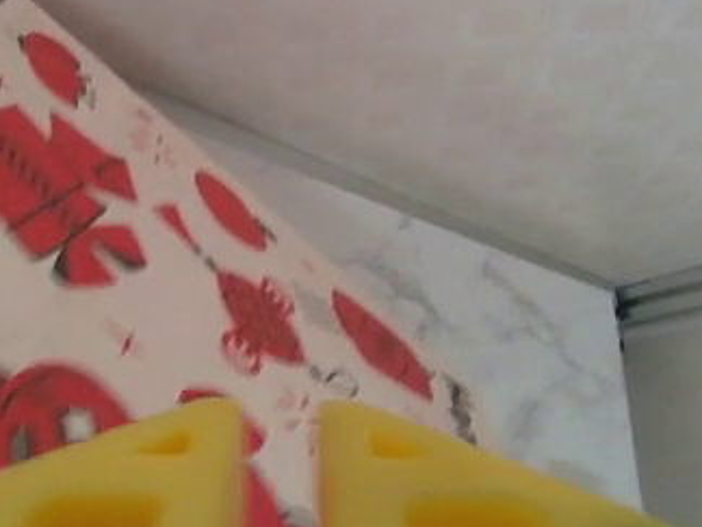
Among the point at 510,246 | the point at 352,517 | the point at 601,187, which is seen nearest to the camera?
the point at 352,517

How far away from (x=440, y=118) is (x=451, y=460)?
1.440 feet

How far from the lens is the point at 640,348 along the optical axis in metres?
0.794

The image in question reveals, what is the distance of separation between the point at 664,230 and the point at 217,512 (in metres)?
0.646

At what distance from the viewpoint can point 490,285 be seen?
622mm

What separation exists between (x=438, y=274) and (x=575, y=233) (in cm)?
14.9

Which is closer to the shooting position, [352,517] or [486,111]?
[352,517]

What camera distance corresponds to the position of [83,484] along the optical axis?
0.234 feet

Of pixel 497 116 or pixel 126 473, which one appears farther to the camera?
pixel 497 116

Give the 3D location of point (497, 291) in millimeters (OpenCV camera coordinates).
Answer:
(103, 19, 624)

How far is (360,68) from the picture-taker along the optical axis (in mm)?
450

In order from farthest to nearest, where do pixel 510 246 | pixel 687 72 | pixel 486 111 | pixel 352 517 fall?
1. pixel 510 246
2. pixel 486 111
3. pixel 687 72
4. pixel 352 517

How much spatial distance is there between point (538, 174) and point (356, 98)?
15.7cm

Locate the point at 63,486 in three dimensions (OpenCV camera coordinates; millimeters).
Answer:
(-24, 19, 71)

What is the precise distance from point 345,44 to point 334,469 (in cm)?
37.3

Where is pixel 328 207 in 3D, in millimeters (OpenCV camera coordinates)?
(-15, -35, 523)

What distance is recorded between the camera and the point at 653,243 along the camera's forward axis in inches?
27.47

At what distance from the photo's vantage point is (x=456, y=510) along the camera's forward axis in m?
0.074

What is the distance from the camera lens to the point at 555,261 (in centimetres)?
69.5

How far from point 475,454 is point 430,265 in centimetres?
49.9

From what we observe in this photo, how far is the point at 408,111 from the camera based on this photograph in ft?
1.623

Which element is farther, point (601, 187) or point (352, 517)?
point (601, 187)

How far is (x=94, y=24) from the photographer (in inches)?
16.13
